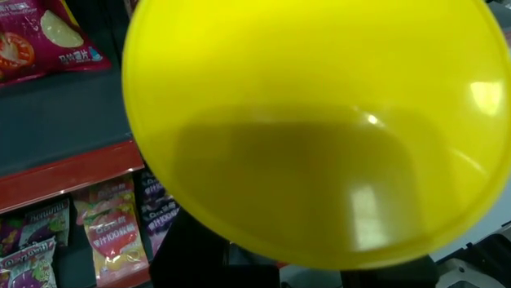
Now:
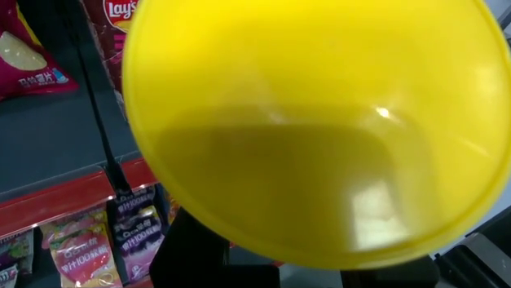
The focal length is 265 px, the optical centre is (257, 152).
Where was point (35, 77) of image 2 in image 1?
[73, 54]
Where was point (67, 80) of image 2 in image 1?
[101, 58]
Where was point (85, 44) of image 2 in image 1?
[117, 27]
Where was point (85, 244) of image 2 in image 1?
[114, 221]
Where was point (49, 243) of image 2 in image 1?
[83, 219]
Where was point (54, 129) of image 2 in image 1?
[89, 101]
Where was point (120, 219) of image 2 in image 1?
[146, 201]
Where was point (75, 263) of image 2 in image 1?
[105, 238]
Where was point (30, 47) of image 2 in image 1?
[69, 26]
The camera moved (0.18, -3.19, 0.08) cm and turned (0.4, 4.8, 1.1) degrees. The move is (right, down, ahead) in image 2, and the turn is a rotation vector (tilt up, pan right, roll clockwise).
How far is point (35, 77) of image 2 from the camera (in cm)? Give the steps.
Same point in image 1: (73, 54)
Lens distortion: small
With the camera's turn undone = (73, 54) rotated by (-0.4, -4.8, -1.1) degrees = (37, 54)
Parallax in y = 54 − 77 = -23 px
Pixels from centre = 54 − 152 = -98 px
Depth = (focal length × move down − pixels from centre × move ahead) / parallax = (265 × (-3.19) − (-98) × 0.08) / (-23) = (-845.35 − (-7.84)) / (-23) = -837.51 / (-23) = 36.4 cm
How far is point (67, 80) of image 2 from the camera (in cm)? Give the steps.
Same point in image 1: (101, 58)
Lens distortion: small
With the camera's turn undone = (101, 58) rotated by (-0.4, -4.8, -1.1) degrees = (68, 58)
Parallax in y = 58 − 80 = -22 px
Pixels from centre = 58 − 152 = -94 px
Depth = (focal length × move down − pixels from centre × move ahead) / parallax = (265 × (-3.19) − (-94) × 0.08) / (-22) = (-845.35 − (-7.52)) / (-22) = -837.83 / (-22) = 38.1 cm
